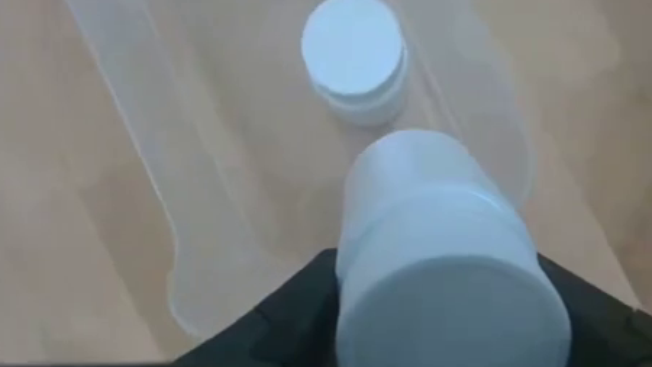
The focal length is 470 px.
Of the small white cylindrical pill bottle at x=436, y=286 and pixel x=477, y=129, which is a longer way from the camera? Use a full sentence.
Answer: Of the two, the small white cylindrical pill bottle at x=436, y=286 and pixel x=477, y=129, the farther is pixel x=477, y=129.
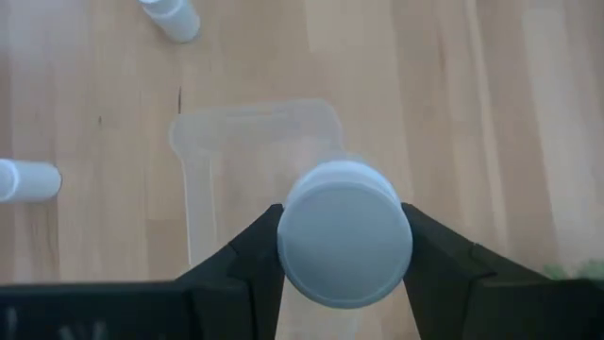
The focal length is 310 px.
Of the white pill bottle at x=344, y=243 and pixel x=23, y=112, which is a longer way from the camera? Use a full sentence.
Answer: Of the two, the white pill bottle at x=344, y=243 and pixel x=23, y=112, the farther is pixel x=23, y=112.
